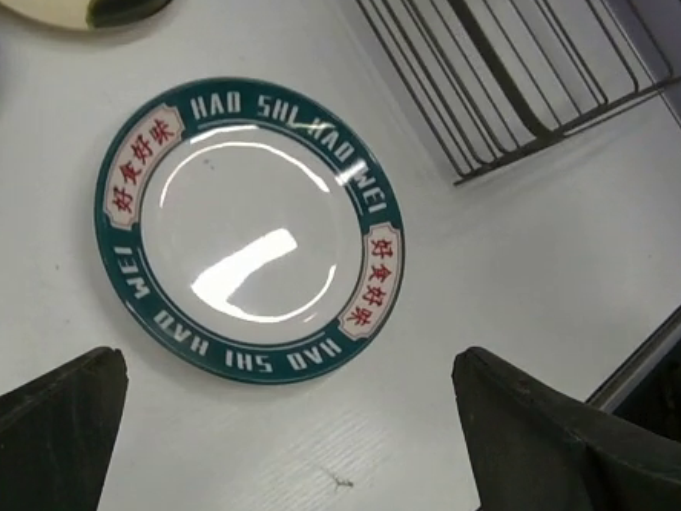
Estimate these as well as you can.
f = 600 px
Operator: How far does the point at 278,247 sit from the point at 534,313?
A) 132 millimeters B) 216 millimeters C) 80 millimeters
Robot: B
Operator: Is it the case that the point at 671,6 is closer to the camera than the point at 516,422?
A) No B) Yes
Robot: A
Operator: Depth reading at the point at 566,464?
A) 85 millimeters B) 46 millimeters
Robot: A
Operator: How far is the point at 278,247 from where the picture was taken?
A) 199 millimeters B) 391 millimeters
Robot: B
